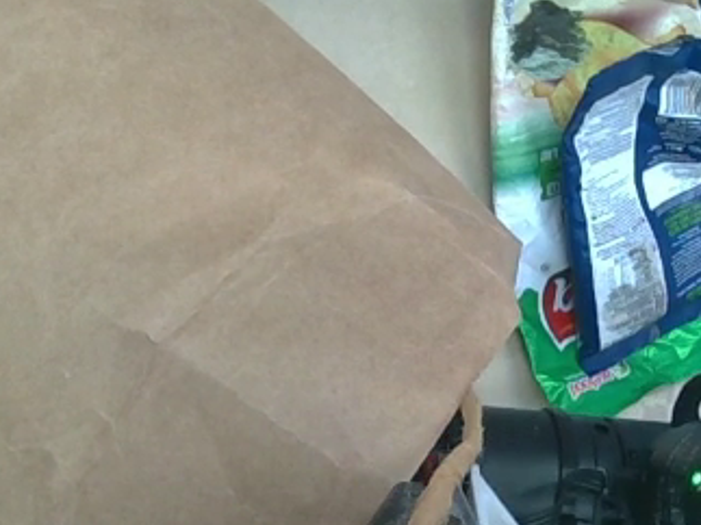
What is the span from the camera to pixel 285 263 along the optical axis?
172 mm

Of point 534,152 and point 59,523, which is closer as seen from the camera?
point 59,523

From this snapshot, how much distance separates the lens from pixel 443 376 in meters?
0.165

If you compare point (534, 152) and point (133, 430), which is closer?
point (133, 430)

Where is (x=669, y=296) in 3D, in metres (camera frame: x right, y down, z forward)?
(0.200, 0.020, 0.511)

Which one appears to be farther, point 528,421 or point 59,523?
point 528,421

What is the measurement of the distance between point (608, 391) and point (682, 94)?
18.0cm

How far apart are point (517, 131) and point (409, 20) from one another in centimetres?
8.7

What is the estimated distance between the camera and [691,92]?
0.476 meters

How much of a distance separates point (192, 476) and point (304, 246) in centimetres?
5.0

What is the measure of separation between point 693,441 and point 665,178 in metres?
0.303

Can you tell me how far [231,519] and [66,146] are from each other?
80 mm

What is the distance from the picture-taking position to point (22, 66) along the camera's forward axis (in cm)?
18.0

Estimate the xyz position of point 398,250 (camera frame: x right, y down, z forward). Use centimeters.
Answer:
(1.0, -0.2, 17.6)

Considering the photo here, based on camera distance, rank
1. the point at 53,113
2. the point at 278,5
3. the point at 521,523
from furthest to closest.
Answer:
the point at 278,5, the point at 521,523, the point at 53,113

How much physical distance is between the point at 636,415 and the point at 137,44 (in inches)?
17.32

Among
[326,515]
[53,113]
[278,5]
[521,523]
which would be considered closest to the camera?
[326,515]

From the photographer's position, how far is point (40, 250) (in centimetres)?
17.4

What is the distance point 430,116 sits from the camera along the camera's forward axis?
48.6 centimetres

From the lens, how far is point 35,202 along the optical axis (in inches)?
6.91

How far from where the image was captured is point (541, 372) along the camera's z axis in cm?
48.4

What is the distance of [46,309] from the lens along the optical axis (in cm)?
17.2

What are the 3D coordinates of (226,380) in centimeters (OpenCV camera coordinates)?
(-2.3, 2.3, 16.3)
